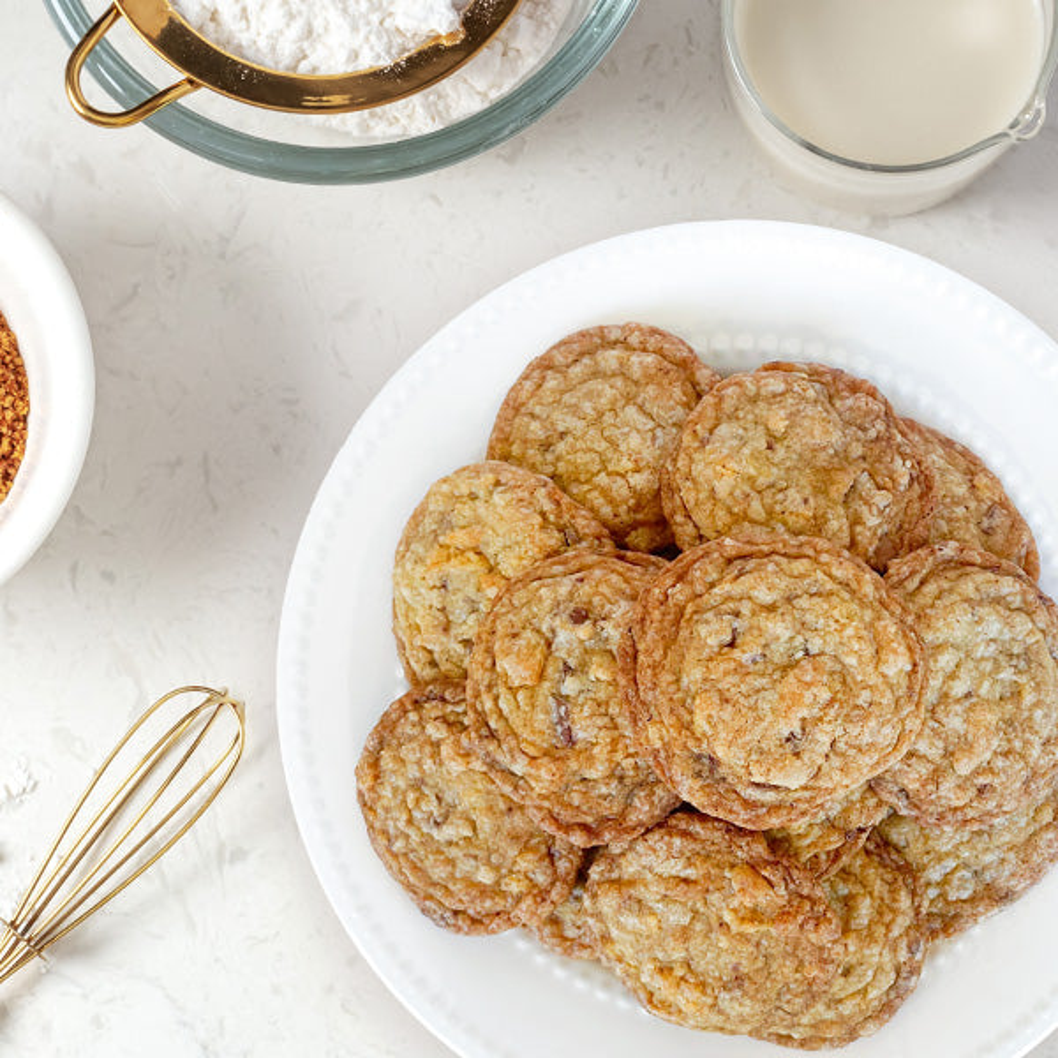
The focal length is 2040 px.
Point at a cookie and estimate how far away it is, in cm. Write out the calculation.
Position in the image: (773, 678)
Opposite edges: (621, 653), (921, 702)
Apparent size = √((921 - 621)² + (702 - 653)²) = 304 px
Physical size ≈ 8.0 cm
Depth = focal length × physical size / apparent size = 2040 × 8.0 / 304 = 53.7 cm
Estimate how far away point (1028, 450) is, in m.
0.601
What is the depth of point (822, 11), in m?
0.613
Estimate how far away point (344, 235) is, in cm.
64.9
